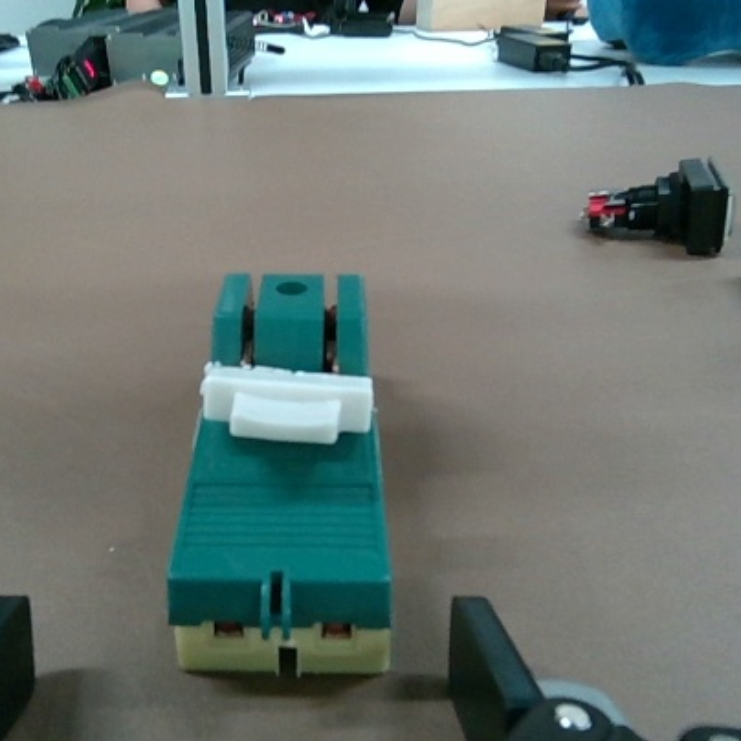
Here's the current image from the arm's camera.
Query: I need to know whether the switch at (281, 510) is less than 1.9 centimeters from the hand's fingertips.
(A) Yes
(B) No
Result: (B)
